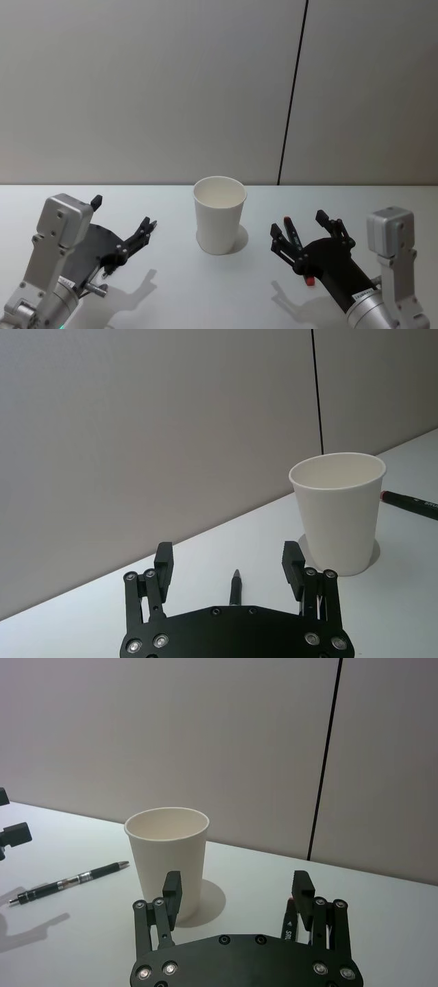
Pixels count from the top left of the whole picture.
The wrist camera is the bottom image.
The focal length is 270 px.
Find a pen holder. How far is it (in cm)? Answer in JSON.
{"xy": [167, 857], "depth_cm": 25.8}
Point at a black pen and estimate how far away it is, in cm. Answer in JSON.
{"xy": [68, 883], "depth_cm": 35.8}
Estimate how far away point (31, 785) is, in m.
0.62
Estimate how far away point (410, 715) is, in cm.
31.8
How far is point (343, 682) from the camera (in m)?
0.33
